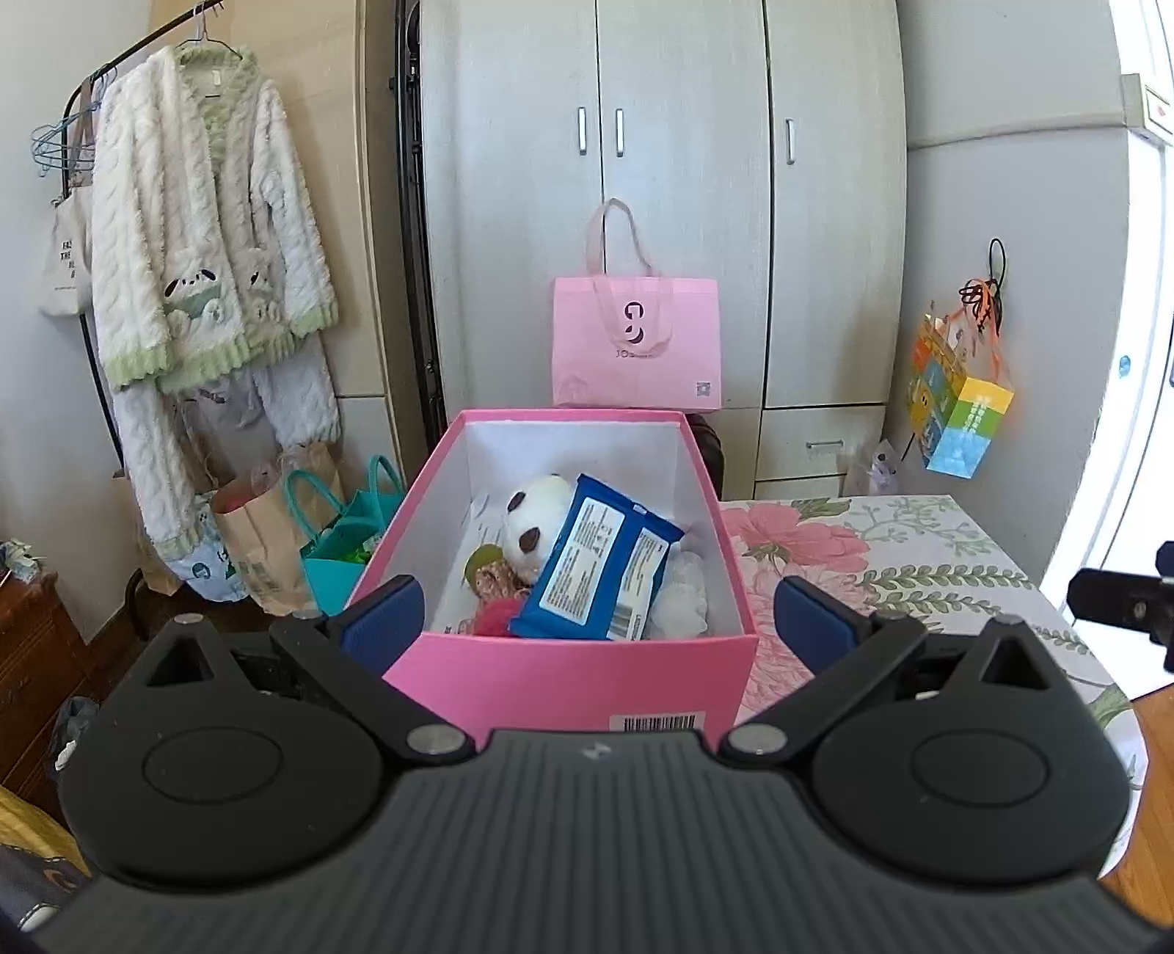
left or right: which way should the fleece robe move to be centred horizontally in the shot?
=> right
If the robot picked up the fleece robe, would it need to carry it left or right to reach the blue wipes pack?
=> right
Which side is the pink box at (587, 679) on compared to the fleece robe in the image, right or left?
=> right
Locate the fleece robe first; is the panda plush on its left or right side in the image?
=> right
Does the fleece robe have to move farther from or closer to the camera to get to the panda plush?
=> closer
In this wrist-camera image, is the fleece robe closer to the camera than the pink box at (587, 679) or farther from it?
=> farther
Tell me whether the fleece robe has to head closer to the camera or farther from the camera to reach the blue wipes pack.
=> closer
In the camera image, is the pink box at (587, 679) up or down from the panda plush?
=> down
